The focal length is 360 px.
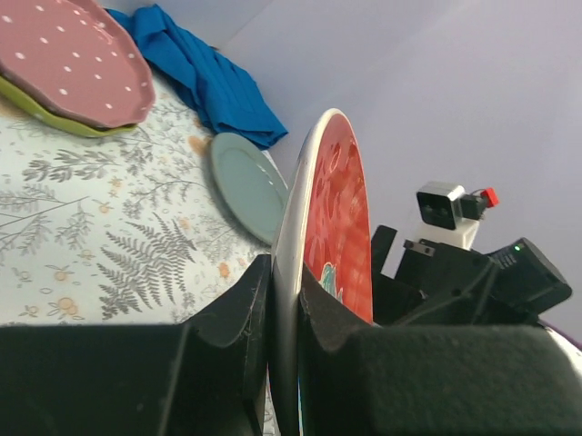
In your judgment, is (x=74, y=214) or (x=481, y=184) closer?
(x=74, y=214)

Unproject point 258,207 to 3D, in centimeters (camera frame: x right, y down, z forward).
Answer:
(-4.3, -2.3, 61.3)

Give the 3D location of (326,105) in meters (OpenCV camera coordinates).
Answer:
(0.091, -0.248, 0.765)

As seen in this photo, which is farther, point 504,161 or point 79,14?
point 504,161

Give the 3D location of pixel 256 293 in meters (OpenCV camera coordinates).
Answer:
(-0.008, 0.020, 0.100)

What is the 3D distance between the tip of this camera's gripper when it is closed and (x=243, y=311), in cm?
6.3

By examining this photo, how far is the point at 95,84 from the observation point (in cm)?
39.5

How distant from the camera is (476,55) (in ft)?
2.120

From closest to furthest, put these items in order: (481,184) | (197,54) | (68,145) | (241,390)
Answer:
(241,390) < (68,145) < (197,54) < (481,184)

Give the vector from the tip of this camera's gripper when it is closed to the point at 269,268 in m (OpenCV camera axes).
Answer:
(-0.004, -0.001, -0.021)

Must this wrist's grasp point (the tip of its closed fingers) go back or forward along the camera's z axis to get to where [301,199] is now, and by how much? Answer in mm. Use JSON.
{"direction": "back", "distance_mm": 19}

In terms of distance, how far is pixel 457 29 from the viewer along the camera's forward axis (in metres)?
0.651

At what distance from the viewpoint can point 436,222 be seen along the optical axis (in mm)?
363

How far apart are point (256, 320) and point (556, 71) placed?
2.470 ft

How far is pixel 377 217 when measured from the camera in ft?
2.507

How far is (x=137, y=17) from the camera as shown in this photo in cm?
53.3

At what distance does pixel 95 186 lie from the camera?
0.368 metres

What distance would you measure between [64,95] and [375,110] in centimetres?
56.4

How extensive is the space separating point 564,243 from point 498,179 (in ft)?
0.527

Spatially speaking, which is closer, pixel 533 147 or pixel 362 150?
pixel 533 147

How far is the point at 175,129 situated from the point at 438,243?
0.397 metres

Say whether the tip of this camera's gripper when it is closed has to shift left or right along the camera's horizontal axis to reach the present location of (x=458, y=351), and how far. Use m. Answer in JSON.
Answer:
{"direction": "right", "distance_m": 0.017}

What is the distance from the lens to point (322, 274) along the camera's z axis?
21.5 centimetres

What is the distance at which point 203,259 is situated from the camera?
0.453 m

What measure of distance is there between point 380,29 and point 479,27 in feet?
0.581

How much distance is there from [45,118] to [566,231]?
2.629 feet

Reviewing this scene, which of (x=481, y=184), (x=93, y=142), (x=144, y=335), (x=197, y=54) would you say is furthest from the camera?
(x=481, y=184)
